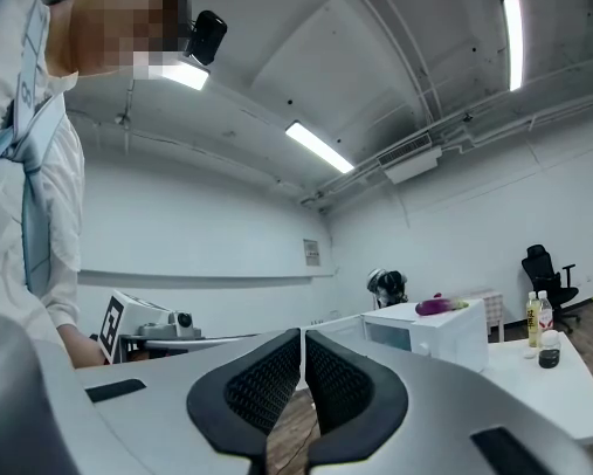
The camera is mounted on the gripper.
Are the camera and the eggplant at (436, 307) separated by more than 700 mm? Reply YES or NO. NO
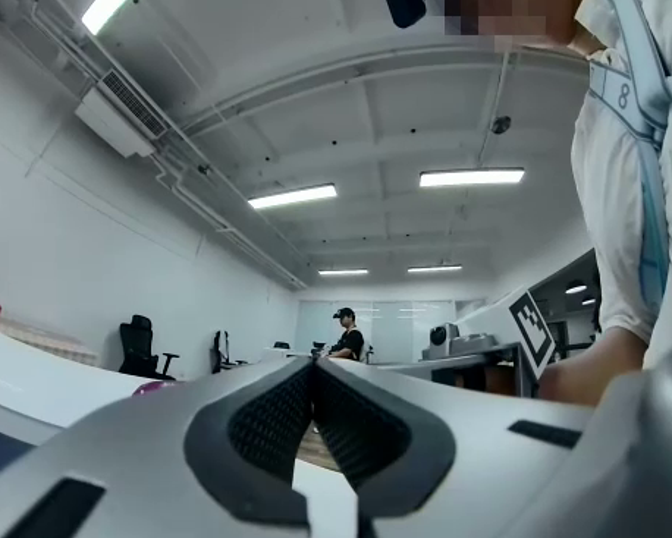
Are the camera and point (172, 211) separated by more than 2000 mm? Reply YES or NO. YES
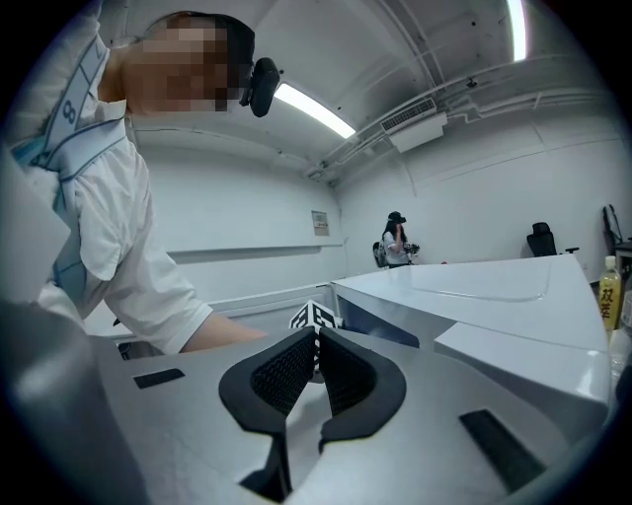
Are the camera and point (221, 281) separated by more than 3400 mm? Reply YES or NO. NO
